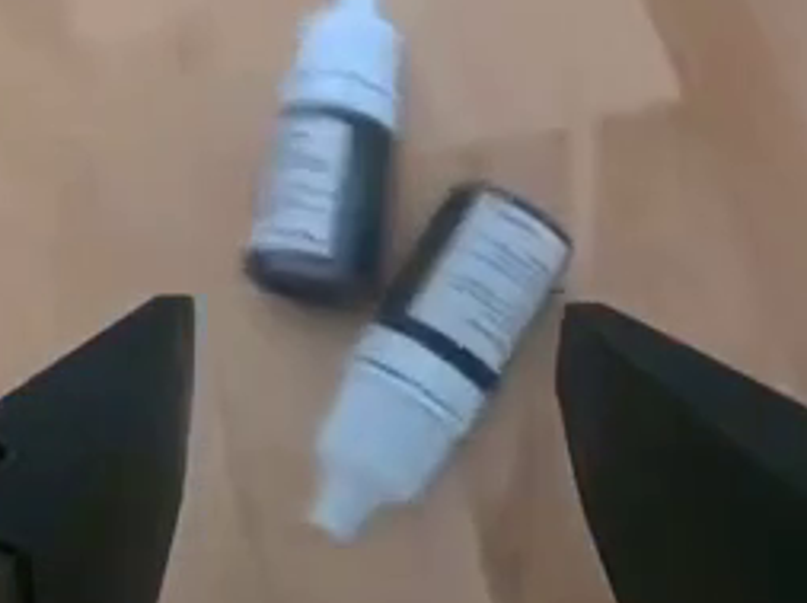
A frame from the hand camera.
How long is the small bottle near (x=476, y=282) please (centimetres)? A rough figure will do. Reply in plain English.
The estimated length of the small bottle near (x=476, y=282) is 5 centimeters.
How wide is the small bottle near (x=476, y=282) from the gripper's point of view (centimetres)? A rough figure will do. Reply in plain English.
The real width of the small bottle near (x=476, y=282) is roughly 2 centimeters.
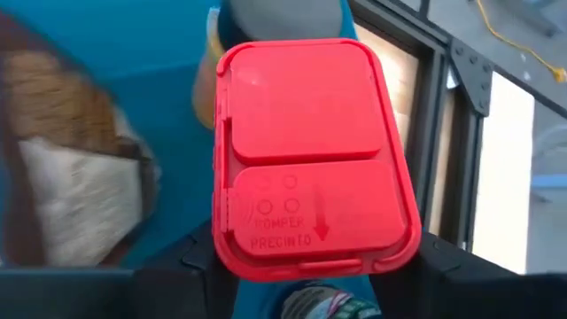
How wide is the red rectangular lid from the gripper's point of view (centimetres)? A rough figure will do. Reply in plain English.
The real width of the red rectangular lid is roughly 5 centimeters.
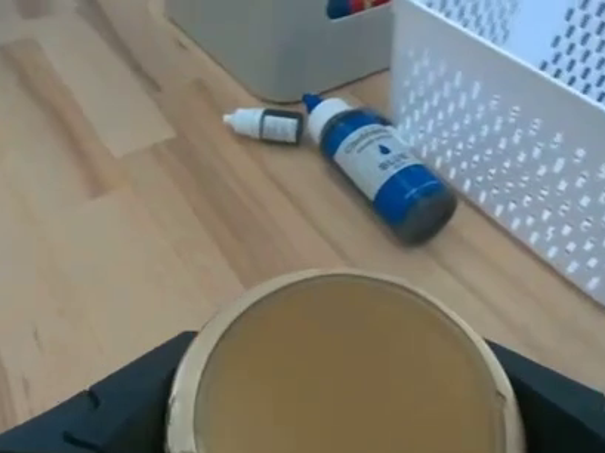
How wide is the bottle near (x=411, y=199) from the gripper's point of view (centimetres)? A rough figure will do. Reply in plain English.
The real width of the bottle near (x=411, y=199) is roughly 3 centimeters.
